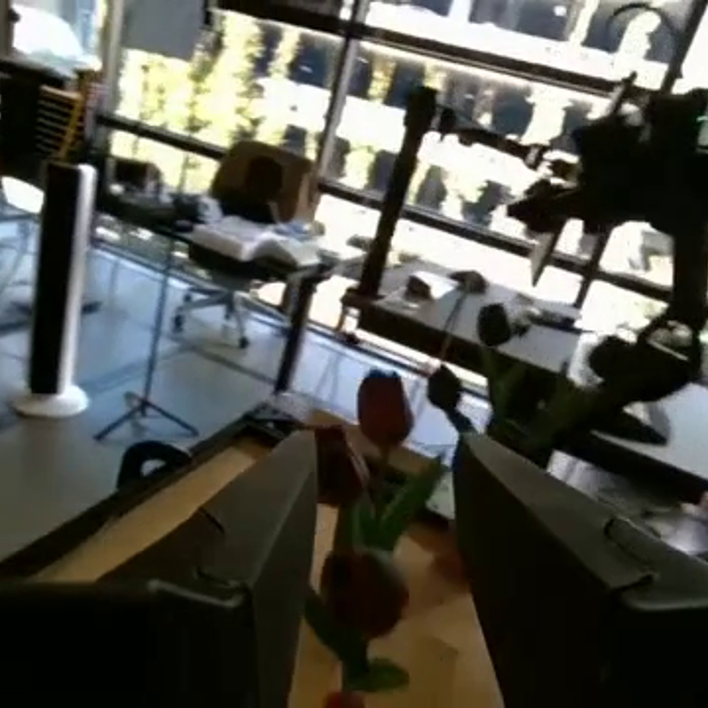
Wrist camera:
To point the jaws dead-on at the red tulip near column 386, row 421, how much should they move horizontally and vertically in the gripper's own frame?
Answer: 2.7 cm to the right and 10.5 cm down
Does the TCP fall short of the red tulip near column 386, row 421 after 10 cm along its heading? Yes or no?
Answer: yes
